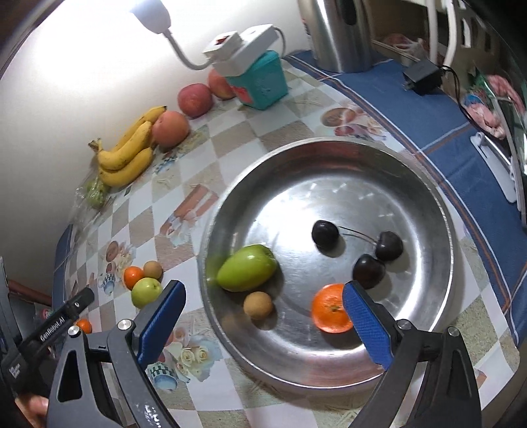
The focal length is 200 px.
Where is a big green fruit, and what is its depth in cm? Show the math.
Location: (253, 263)
Edge pixels: (222, 287), (271, 251)
Size in the image = sqrt((271 - 222)^2 + (287 - 251)^2) = 61 px
Real size: about 5.6 cm
Depth = focal length * real size / size in the image = 200 * 5.6 / 61 = 18.4 cm
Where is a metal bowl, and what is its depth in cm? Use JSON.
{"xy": [359, 184], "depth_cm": 19.2}
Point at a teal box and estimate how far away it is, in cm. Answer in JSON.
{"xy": [260, 87], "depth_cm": 25.5}
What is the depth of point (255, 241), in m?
0.211
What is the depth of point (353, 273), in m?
0.150
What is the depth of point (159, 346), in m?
0.068
